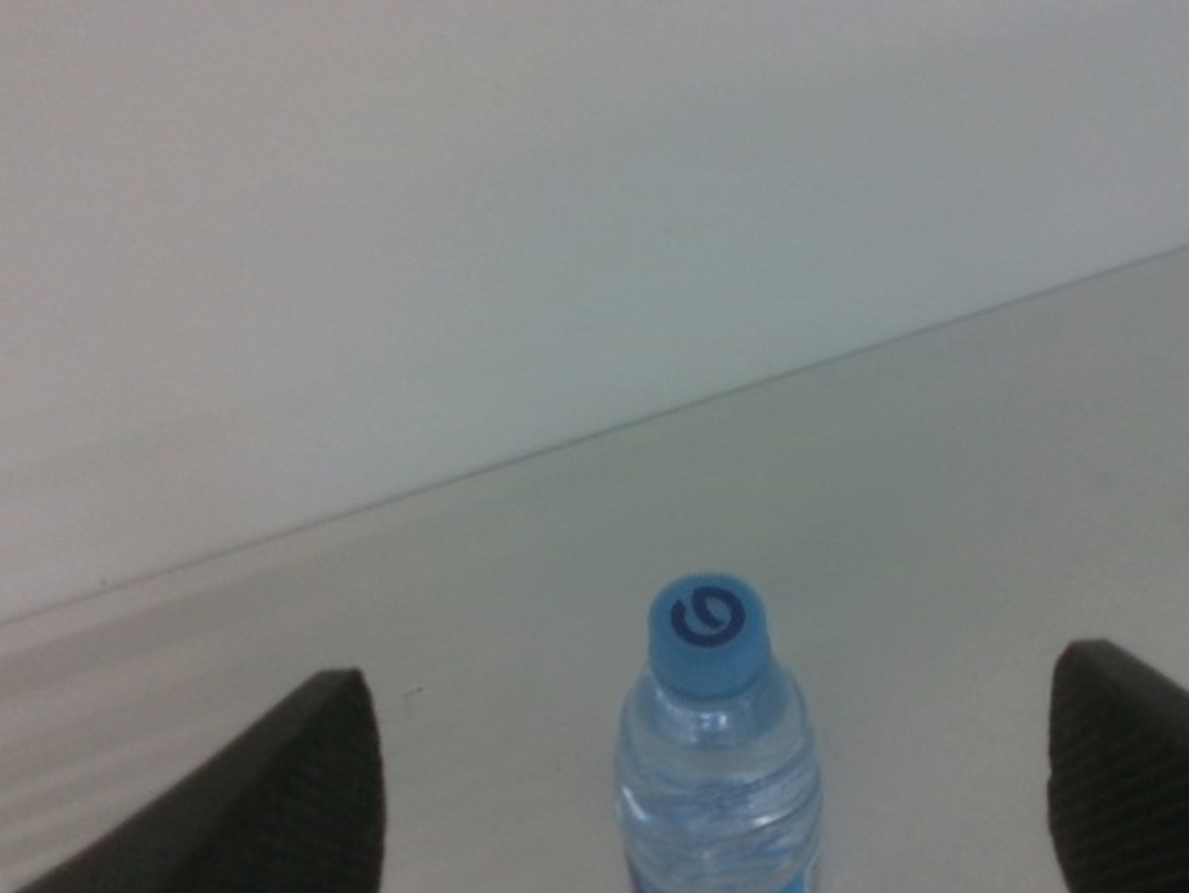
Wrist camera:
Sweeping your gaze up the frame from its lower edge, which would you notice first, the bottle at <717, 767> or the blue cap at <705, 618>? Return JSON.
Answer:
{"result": "the bottle"}
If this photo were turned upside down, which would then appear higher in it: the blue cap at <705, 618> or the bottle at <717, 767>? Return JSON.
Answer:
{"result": "the bottle"}
